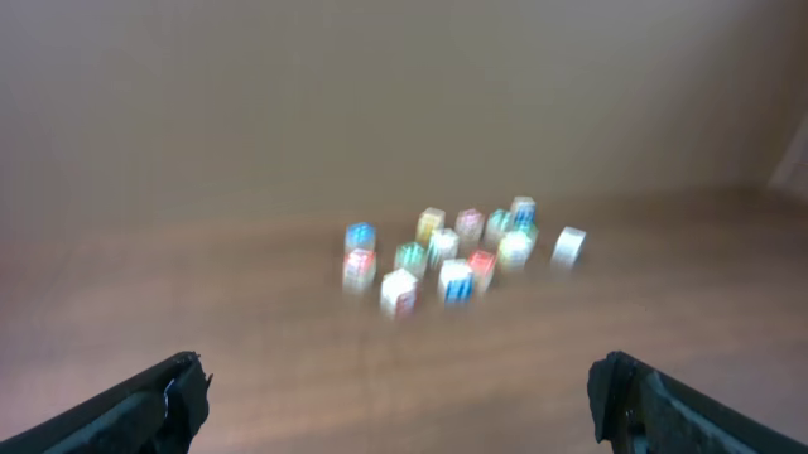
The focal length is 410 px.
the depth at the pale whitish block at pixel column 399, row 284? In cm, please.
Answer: Close to 46.1 cm.
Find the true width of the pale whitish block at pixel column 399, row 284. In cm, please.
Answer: I'd estimate 4.0 cm.
